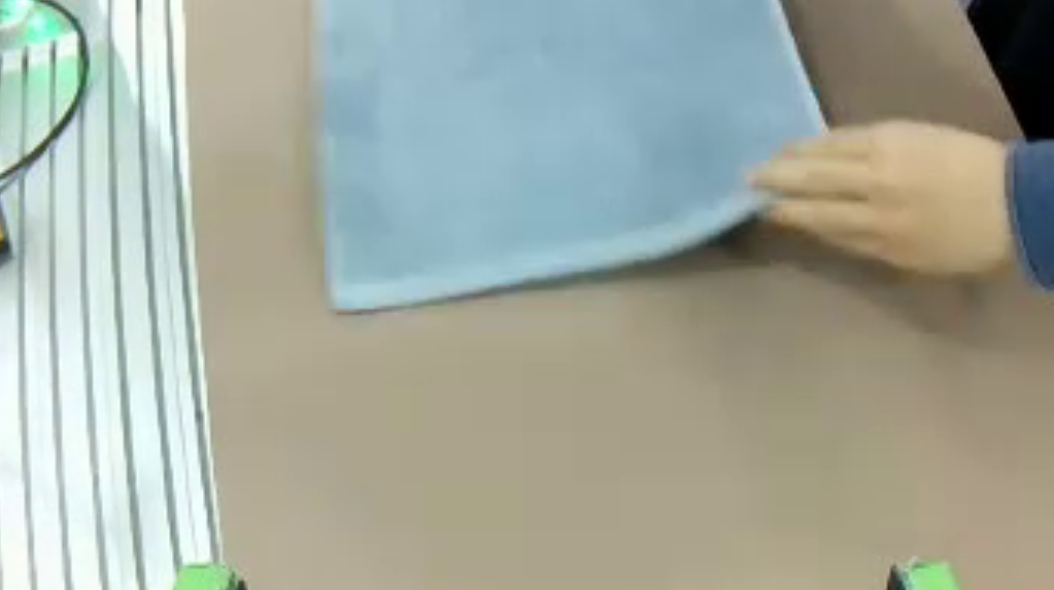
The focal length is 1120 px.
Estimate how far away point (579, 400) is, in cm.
69.2
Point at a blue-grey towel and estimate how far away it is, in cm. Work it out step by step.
Position in the image: (561, 69)
Edge pixels: (321, 152), (776, 0)
Apparent size = √((776 - 321)² + (152 - 0)²) = 480 px
Actual size ≈ 34.4 cm
Distance = focal length · actual size / apparent size = 1120 · 34.4 / 480 = 80.3 cm
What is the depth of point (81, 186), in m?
0.941
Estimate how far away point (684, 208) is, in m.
0.737
